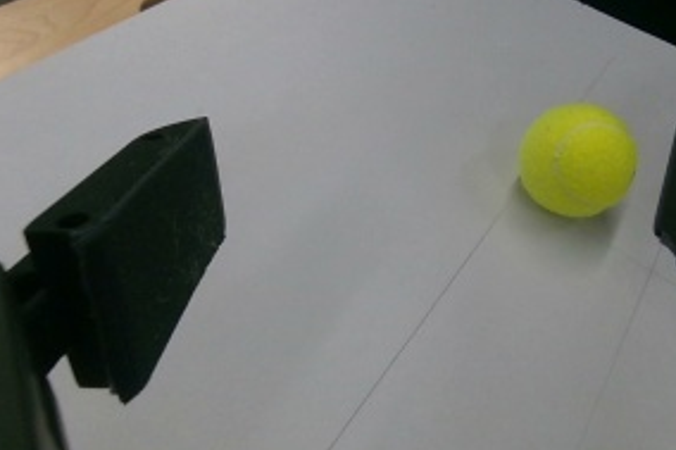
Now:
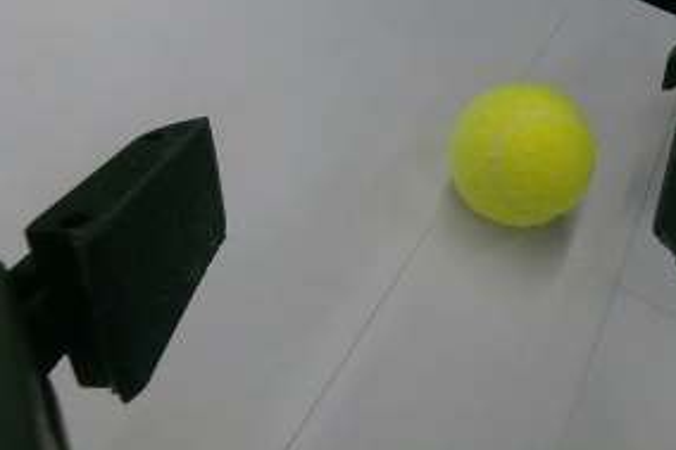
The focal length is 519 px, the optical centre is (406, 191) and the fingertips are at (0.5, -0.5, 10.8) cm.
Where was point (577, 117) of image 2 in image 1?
[624, 131]
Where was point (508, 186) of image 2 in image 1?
[567, 180]
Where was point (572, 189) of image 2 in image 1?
[618, 185]
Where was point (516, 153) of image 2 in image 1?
[575, 154]
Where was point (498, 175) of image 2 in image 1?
[560, 170]
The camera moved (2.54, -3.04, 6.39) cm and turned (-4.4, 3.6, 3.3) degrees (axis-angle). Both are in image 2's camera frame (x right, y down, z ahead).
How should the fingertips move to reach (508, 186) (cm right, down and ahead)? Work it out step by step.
Same point in image 1: (567, 180)
Lens distortion: small
With the camera's turn undone = (567, 180) rotated by (4.4, -3.6, -3.3) degrees = (531, 132)
Parallax in y = 132 − 186 = -54 px
Pixels from centre = 132 − 191 = -59 px
Depth = (focal length × move down − pixels from centre × move ahead) / parallax = (519 × (-3.04) − (-59) × 6.39) / (-54) = (-1577.76 − (-377.01)) / (-54) = -1200.75 / (-54) = 22.2 cm
Right of the camera = (x − centre x) × depth / focal length = (508 − 406) × 22.2 / 519 = 4.4 cm
Down from the camera = (y − centre y) × depth / focal length = (186 − 191) × 22.2 / 519 = -0.2 cm
From the fingertips = (right, down, depth) − fingertips = (4.4, -0.2, 22.2) − (0.5, -0.5, 10.8) = (3.9, 0.3, 11.4) cm
Between the fingers? no
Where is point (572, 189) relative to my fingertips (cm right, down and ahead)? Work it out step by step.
Same point in image 1: (618, 185)
Lens distortion: small
With the camera's turn undone = (618, 185) rotated by (4.4, -3.6, -3.3) degrees = (580, 135)
Parallax in y = 135 − 189 = -54 px
Pixels from centre = 135 − 191 = -56 px
Depth = (focal length × move down − pixels from centre × move ahead) / parallax = (519 × (-3.04) − (-56) × 6.39) / (-54) = (-1577.76 − (-357.84)) / (-54) = -1219.92 / (-54) = 22.6 cm
Right of the camera = (x − centre x) × depth / focal length = (572 − 406) × 22.6 / 519 = 7.2 cm
Down from the camera = (y − centre y) × depth / focal length = (189 − 191) × 22.6 / 519 = -0.1 cm
From the fingertips = (right, down, depth) − fingertips = (7.2, -0.1, 22.6) − (0.5, -0.5, 10.8) = (6.7, 0.4, 11.8) cm
Between the fingers? no
